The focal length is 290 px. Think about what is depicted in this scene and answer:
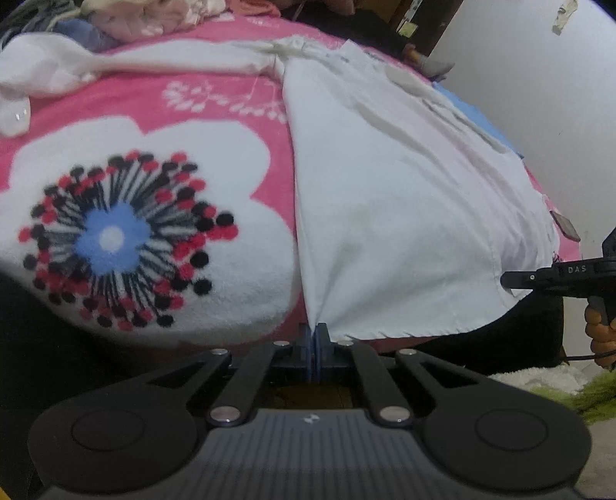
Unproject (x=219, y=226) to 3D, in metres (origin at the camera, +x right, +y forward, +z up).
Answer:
(-0.053, 0.163, 0.022)

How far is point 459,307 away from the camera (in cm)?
22.1

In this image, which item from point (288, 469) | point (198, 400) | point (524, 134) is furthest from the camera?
point (524, 134)

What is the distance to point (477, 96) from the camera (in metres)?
1.39

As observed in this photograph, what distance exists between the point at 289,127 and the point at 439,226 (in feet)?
0.52

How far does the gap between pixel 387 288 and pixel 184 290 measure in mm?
130

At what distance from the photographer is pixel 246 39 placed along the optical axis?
0.44 m

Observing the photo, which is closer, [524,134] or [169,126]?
[169,126]

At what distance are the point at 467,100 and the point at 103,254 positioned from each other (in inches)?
81.49

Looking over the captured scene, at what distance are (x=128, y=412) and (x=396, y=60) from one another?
4.362ft

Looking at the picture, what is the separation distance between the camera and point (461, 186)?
299mm

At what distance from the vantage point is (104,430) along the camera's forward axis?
0.145 ft

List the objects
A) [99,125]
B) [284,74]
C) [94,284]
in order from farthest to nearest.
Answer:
[284,74] > [99,125] > [94,284]

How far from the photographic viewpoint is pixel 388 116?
1.072 feet

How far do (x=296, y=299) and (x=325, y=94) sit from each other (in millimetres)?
248

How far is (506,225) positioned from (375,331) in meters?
0.27

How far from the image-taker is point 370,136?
27.2 cm

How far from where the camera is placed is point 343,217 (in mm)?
197

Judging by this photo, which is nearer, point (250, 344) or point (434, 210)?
point (250, 344)

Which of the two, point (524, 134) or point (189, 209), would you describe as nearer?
point (189, 209)

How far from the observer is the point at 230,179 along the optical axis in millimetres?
178

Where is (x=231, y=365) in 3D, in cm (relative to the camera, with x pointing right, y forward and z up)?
(-2.6, 8.8, -3.4)

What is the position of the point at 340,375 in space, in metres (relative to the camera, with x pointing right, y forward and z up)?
(0.011, 0.094, -0.039)
